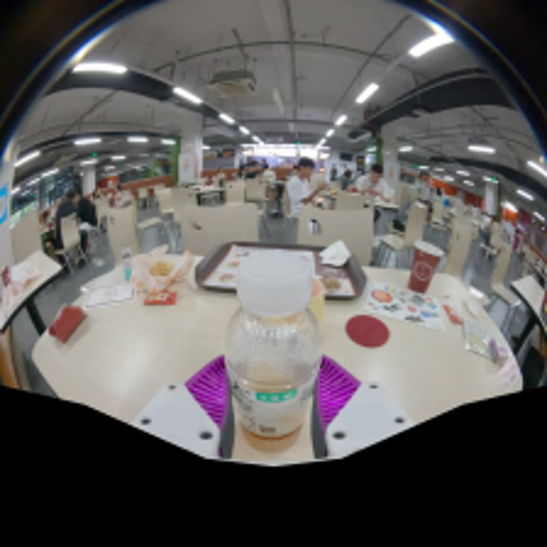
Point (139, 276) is 48 mm above the tabletop.
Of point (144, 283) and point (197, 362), point (197, 362) is lower.
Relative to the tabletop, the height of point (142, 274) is 52 mm.
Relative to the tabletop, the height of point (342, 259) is 21 mm.
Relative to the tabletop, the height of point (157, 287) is 19 mm.
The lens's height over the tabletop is 262 mm.
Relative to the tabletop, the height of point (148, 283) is 33 mm.
